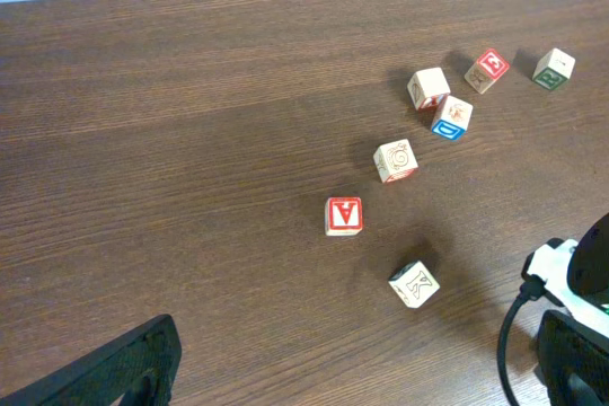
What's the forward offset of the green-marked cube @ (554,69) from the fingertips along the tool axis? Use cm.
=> Around 37.6 cm forward.
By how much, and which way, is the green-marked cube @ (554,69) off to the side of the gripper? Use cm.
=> It comes to 22.4 cm right.
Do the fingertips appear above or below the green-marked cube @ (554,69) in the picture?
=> In the picture, the fingertips are below the green-marked cube @ (554,69).
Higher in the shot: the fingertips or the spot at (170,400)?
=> In the shot, the fingertips appear higher than the spot at (170,400).
